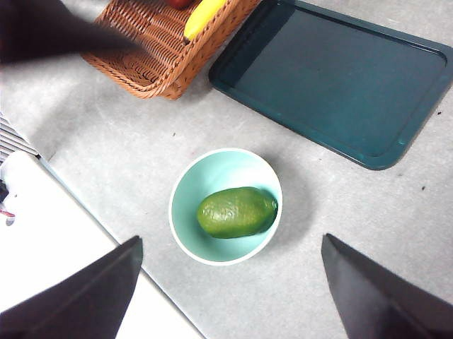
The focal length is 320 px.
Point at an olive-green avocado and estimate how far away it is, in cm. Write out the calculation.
Position in the image: (235, 210)
Edges: (197, 217), (277, 207)
Span in pixels = sqrt((277 - 197)**2 + (217 - 207)**2) = 81 px
Real span ~ 8.4 cm
Depth = focal length * real span / span in pixels = 320 * 8.4 / 81 = 33.2 cm
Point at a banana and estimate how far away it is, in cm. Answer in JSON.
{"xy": [204, 14], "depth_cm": 41.9}
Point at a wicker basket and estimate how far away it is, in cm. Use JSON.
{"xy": [163, 49], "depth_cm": 48.7}
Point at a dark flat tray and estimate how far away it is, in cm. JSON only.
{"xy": [340, 78], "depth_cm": 37.9}
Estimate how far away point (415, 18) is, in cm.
37.6
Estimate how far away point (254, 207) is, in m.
0.31
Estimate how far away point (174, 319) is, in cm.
34.9
